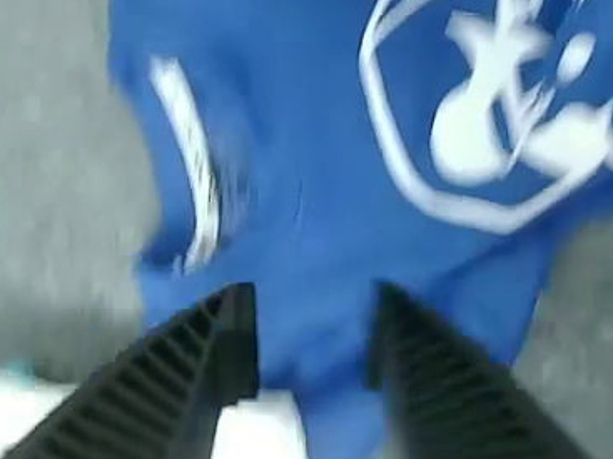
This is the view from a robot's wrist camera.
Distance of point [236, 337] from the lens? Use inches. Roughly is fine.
Approximately 5 in.

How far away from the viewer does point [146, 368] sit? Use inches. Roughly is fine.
Approximately 4 in.

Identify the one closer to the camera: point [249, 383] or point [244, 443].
Point [249, 383].

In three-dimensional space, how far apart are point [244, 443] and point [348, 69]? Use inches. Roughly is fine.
Approximately 6 in.

